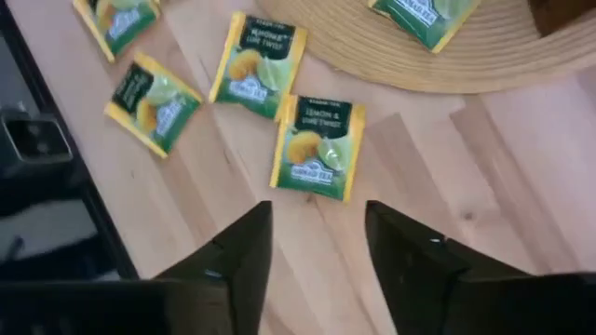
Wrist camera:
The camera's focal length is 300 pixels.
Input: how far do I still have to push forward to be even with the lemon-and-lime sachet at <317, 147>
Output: Roughly 13.1cm
